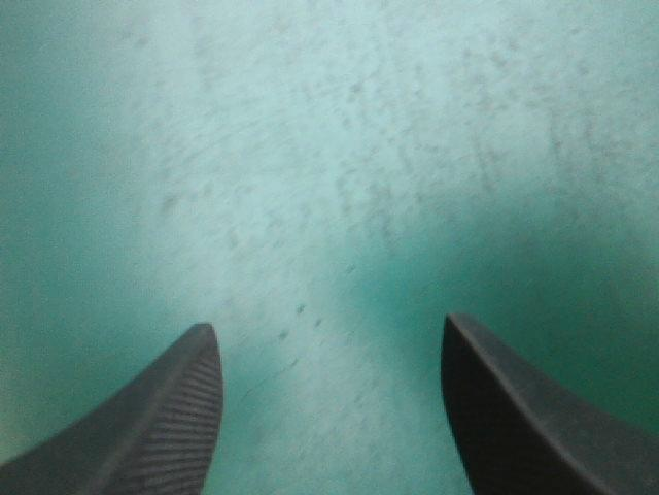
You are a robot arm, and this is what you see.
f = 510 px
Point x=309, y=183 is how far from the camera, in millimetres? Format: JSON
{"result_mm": 260}
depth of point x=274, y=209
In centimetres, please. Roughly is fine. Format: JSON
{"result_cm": 25}
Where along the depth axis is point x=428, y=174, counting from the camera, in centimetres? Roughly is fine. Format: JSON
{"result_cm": 28}
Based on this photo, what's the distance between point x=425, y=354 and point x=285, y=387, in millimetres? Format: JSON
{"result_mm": 72}
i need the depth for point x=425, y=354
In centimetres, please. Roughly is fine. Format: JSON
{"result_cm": 25}
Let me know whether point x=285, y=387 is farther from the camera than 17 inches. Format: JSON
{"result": false}
